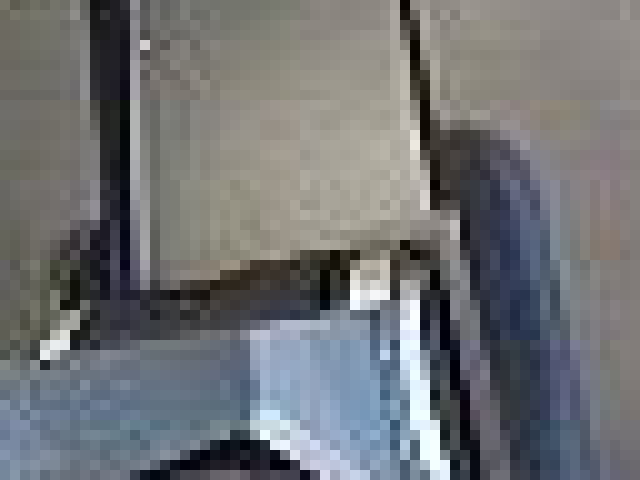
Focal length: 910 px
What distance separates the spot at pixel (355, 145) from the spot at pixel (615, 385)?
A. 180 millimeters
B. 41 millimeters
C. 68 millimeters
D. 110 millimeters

A. 180 millimeters

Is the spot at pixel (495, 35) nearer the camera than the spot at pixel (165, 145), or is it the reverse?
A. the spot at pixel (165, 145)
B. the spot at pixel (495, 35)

B. the spot at pixel (495, 35)

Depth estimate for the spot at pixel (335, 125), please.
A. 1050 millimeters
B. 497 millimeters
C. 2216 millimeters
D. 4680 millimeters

B. 497 millimeters

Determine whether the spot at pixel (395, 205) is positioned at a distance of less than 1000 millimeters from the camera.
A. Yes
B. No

A. Yes

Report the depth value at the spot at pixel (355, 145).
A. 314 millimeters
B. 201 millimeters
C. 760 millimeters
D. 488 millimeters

D. 488 millimeters

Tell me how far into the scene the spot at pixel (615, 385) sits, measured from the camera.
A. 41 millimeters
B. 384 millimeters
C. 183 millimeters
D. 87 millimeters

B. 384 millimeters

